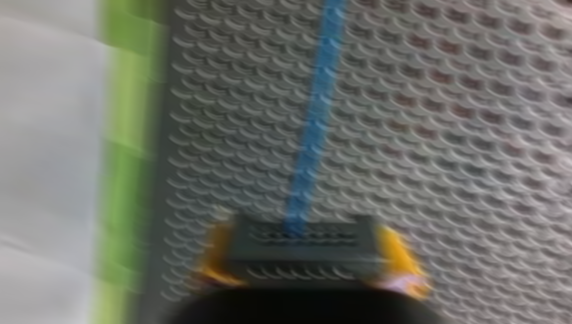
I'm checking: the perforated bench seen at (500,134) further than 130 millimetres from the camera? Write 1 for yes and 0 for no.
1
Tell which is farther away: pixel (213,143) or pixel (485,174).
pixel (213,143)
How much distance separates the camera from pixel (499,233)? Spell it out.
three hundred twenty-eight millimetres
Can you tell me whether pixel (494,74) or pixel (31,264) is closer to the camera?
pixel (494,74)
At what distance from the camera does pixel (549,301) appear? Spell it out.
three hundred thirty-three millimetres
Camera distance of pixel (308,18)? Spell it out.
three hundred twenty millimetres
